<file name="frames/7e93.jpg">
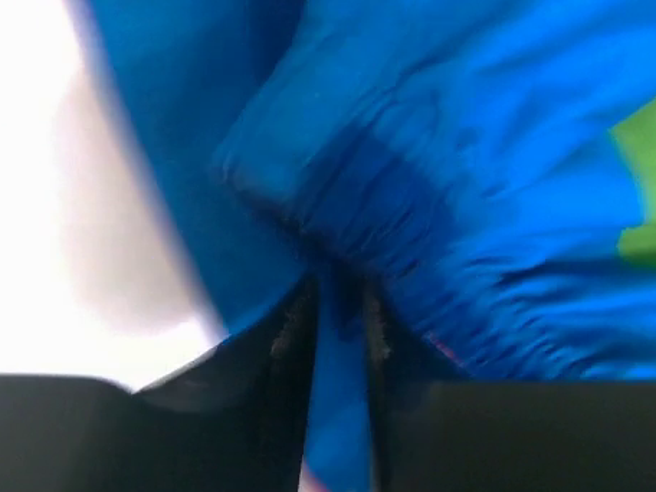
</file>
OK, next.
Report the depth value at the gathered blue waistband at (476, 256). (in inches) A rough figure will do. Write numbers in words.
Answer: Seven inches
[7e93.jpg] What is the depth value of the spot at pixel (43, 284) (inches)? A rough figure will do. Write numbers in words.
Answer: Six inches
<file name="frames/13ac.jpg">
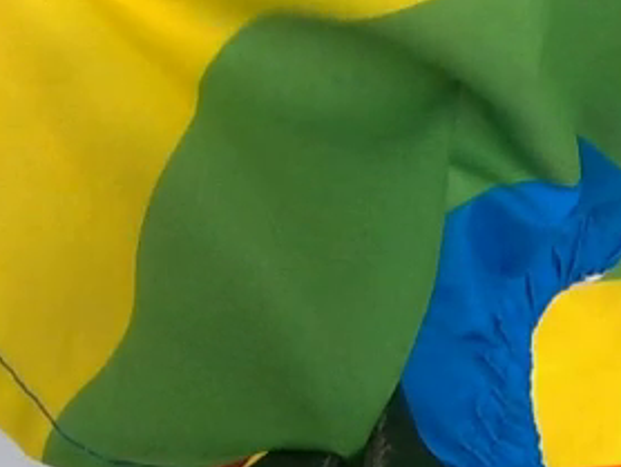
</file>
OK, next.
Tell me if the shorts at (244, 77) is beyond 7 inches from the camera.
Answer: No
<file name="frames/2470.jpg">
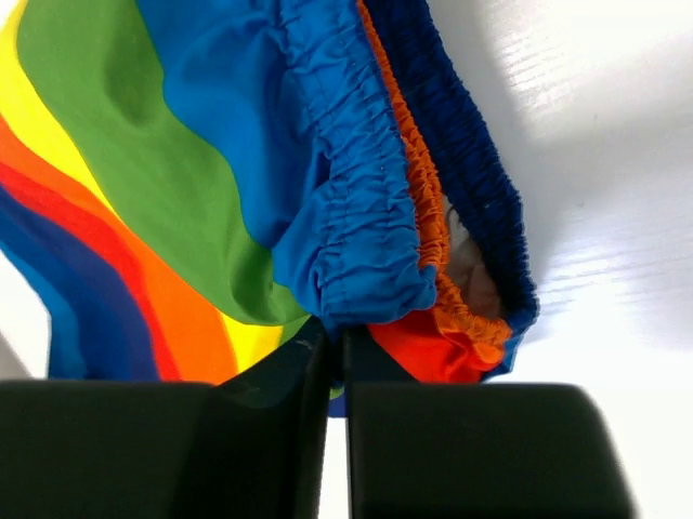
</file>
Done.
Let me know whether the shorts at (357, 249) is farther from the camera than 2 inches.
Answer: Yes
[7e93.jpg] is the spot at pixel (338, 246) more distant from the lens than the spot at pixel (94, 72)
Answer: Yes
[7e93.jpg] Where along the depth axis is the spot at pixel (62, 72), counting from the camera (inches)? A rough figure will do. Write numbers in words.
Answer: Five inches
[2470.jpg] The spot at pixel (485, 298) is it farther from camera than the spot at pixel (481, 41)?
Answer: Yes
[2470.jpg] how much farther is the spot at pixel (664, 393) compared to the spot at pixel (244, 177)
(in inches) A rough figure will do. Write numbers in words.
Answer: One inch
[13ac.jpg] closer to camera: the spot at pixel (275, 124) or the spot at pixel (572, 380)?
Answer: The spot at pixel (275, 124)
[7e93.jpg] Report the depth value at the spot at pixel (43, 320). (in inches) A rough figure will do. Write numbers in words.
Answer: Six inches
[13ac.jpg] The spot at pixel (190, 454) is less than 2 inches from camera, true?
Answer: No
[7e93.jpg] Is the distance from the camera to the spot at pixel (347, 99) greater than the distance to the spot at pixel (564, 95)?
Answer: No
